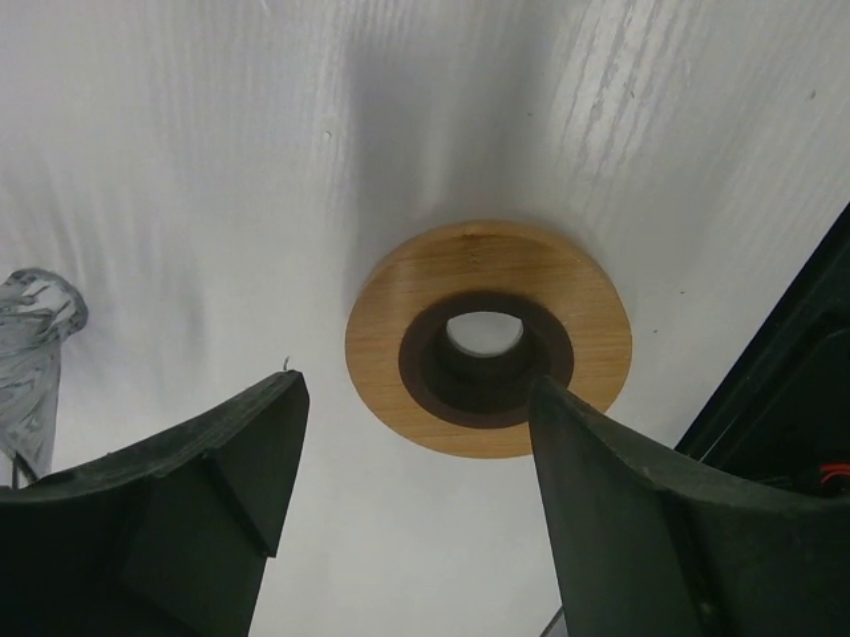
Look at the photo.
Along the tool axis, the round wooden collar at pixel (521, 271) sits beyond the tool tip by 35 millimeters.
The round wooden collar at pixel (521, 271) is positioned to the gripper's right.
